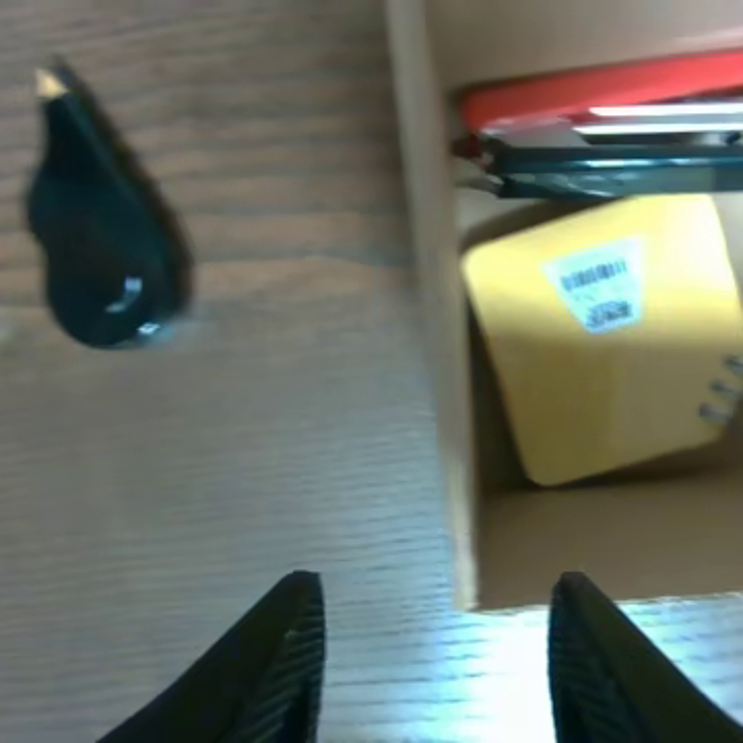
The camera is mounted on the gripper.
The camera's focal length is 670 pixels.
Operator question: how far should I jog the arm left/right and up/down to center on the stapler at <642, 114> in cm? A rough figure will do. Leave out the unit. Count right and down as positive. [+6, -5]
Along the approach vector, what's the offset from the TCP to the stapler at <642, 114> in cm? A rough figure will do. Leave out the unit. 14
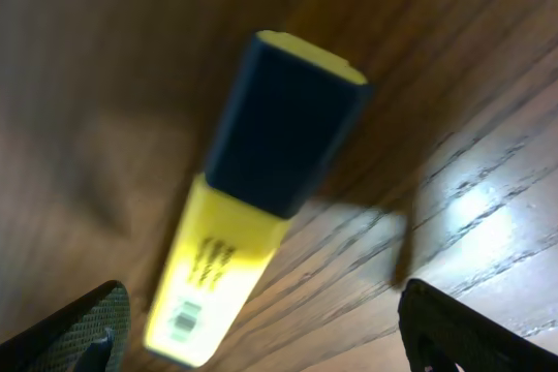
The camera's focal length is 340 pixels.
Operator question: how far should I jog the arm left/right and up/down to center on the marker at <264, 177> in cm? A rough figure will do. Leave out the unit. Positive means right and down. [+0, -4]
